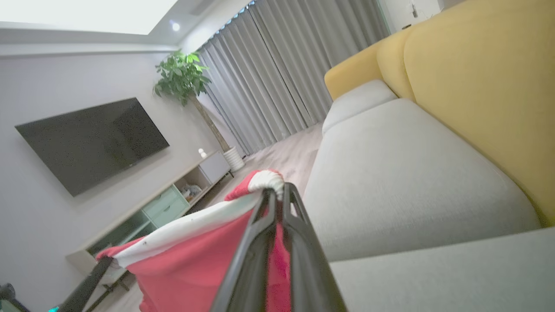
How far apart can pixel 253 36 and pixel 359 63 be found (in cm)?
186.2

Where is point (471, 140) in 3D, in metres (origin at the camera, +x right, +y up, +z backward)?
(0.591, 0.103, -0.637)

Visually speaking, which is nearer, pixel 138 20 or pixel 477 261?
pixel 477 261

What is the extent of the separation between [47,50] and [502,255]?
347.0cm

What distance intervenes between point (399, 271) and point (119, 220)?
2.204m

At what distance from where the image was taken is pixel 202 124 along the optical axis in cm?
355.7

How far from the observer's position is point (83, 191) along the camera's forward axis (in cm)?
192.1

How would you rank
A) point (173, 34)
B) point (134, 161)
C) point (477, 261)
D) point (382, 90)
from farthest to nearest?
1. point (173, 34)
2. point (134, 161)
3. point (382, 90)
4. point (477, 261)

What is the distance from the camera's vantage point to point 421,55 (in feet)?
2.831

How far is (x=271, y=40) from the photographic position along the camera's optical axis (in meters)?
3.304

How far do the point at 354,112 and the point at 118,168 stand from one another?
2.372 m

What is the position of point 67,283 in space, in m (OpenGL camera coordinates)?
(-1.708, -0.888, -1.644)

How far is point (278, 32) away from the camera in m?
3.220

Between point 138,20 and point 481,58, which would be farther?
point 138,20

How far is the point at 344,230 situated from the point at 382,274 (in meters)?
0.196

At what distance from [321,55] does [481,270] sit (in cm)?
352.4

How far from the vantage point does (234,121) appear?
13.382 feet

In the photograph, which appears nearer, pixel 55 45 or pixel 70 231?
pixel 70 231

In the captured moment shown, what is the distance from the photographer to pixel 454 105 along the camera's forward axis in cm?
68.8

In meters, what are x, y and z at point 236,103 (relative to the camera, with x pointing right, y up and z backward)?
(-0.769, 1.290, -3.911)

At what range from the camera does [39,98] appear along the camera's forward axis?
189.0 centimetres

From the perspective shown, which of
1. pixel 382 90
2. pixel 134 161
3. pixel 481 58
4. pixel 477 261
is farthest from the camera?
pixel 134 161

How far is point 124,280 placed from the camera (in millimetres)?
1957
